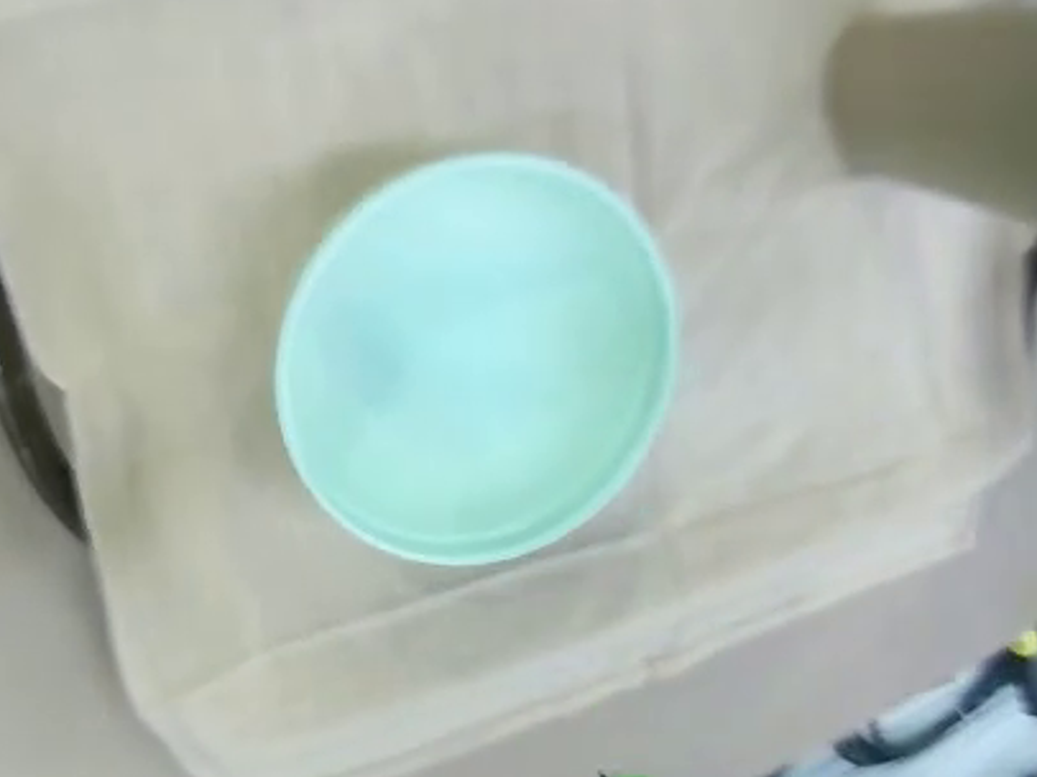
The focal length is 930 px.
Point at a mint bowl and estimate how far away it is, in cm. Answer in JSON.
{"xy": [478, 356], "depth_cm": 27.0}
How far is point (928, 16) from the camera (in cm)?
25.0
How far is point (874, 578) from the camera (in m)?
0.421
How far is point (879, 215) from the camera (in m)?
0.325
